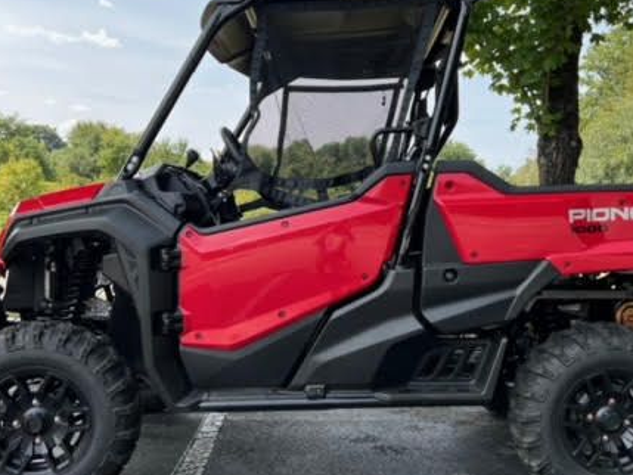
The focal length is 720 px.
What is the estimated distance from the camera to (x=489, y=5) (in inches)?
266

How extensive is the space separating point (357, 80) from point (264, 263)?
1.11 meters

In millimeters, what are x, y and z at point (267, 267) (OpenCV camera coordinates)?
(-217, 137, 3267)

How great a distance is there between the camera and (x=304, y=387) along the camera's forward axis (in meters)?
3.36

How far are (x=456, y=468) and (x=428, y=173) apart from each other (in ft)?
5.31

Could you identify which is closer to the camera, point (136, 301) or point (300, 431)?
point (136, 301)

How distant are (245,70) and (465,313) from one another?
1625 mm

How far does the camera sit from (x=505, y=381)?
148 inches

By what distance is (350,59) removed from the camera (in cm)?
370

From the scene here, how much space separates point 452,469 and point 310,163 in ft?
5.81

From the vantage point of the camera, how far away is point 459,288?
3288 mm

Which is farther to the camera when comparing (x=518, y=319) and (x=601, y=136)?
(x=601, y=136)

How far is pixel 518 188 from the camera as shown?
3219 millimetres

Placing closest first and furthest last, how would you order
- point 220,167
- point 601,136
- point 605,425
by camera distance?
point 605,425
point 220,167
point 601,136

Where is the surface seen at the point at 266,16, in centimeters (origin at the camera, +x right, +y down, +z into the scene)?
(-24, -105, 345)

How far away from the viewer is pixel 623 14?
7136 millimetres

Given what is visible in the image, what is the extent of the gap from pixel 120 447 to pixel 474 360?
1690 millimetres

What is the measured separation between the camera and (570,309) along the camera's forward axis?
3.63 meters

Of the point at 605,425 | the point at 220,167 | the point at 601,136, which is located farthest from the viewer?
the point at 601,136

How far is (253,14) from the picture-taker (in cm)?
346

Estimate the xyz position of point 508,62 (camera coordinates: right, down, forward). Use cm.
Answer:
(174, -158, 642)

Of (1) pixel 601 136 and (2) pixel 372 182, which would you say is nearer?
(2) pixel 372 182

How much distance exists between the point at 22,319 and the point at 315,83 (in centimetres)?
191
